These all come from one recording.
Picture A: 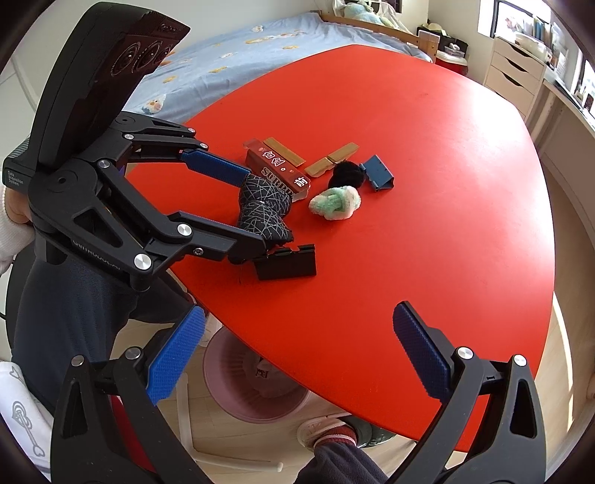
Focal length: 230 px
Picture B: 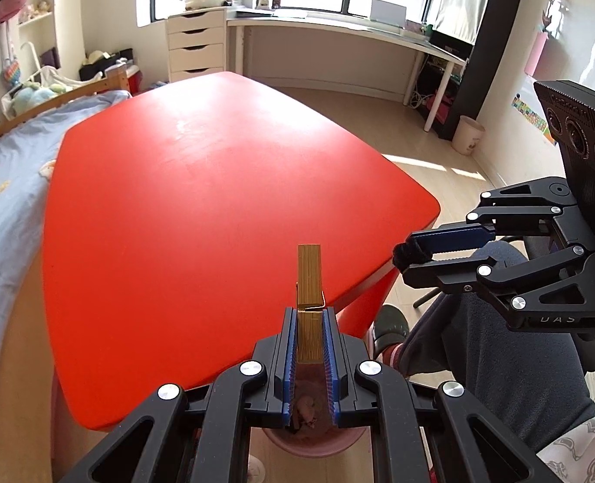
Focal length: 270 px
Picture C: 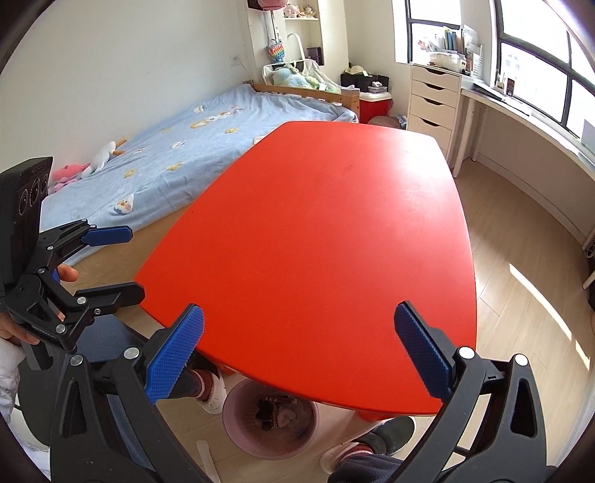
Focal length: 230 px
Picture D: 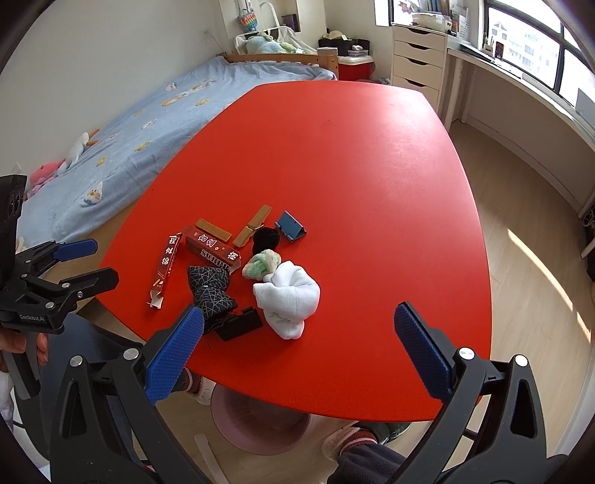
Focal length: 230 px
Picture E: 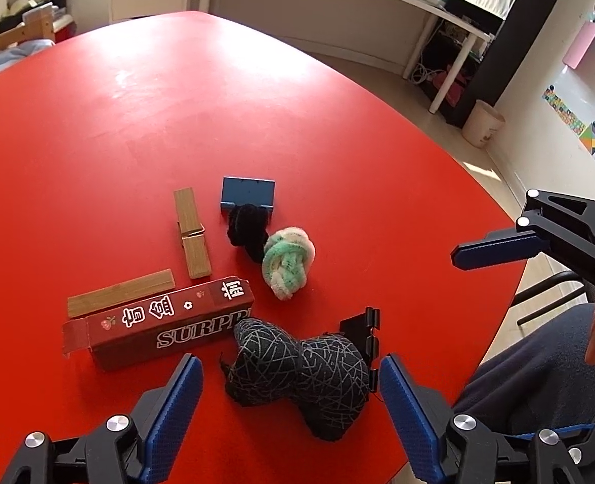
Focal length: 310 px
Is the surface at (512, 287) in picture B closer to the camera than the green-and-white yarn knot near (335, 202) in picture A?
Yes
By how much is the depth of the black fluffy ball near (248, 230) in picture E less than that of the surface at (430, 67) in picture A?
8.7 in
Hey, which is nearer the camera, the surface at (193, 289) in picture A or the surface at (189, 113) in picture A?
The surface at (193, 289) in picture A
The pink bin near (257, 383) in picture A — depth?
19.4 in
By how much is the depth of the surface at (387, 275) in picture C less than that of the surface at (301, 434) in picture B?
8.4 in
